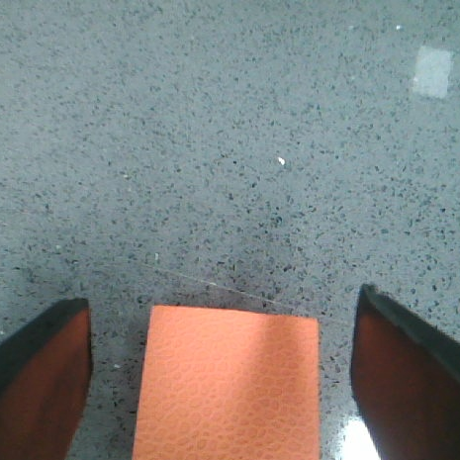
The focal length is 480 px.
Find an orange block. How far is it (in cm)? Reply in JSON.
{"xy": [230, 401], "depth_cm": 16.2}
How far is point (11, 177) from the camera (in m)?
0.267
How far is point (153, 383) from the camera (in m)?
0.164
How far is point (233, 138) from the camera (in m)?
0.275
